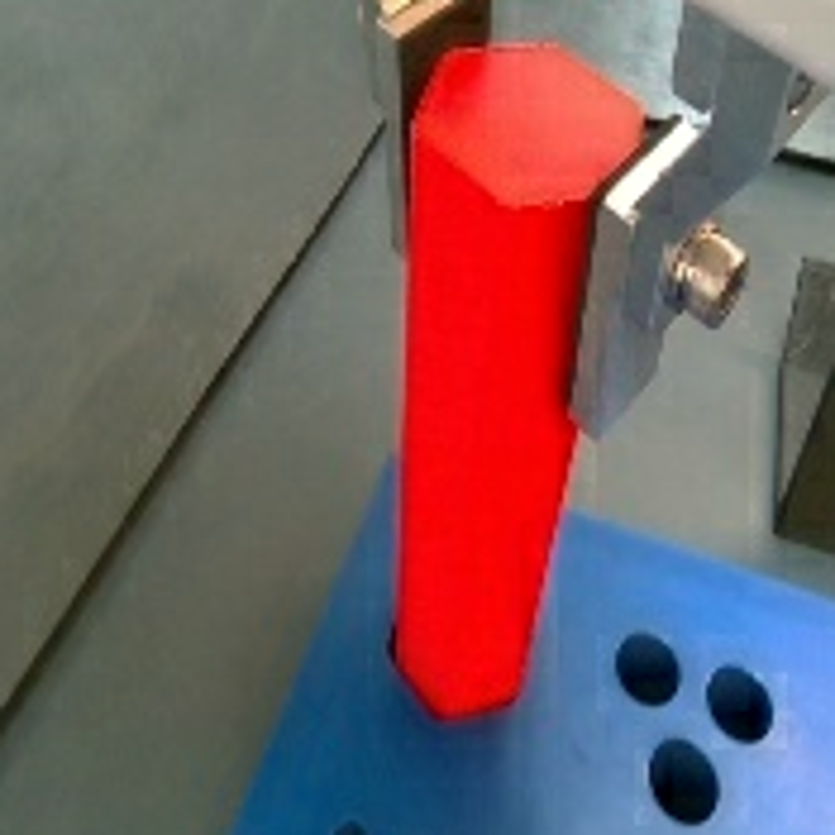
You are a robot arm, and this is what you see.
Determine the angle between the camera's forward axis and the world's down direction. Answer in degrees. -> 46°
